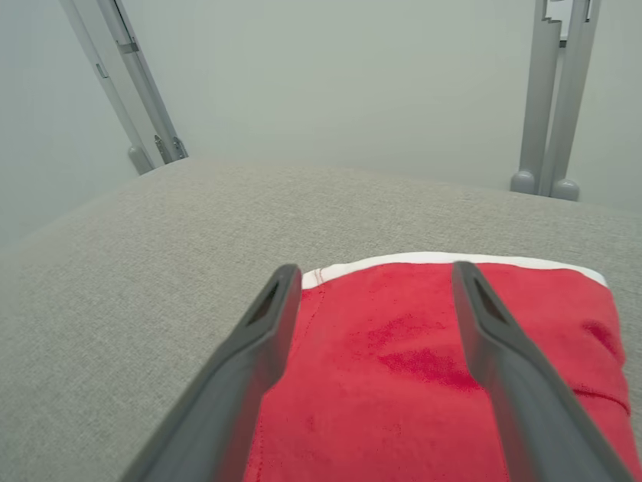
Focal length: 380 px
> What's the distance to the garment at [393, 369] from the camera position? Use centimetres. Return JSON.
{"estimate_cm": 16.9}
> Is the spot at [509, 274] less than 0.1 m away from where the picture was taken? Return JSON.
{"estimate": false}
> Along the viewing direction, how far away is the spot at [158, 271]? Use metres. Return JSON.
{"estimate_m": 0.343}
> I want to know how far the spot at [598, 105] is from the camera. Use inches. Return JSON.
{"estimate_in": 19.3}
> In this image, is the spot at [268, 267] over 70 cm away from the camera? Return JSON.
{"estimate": false}
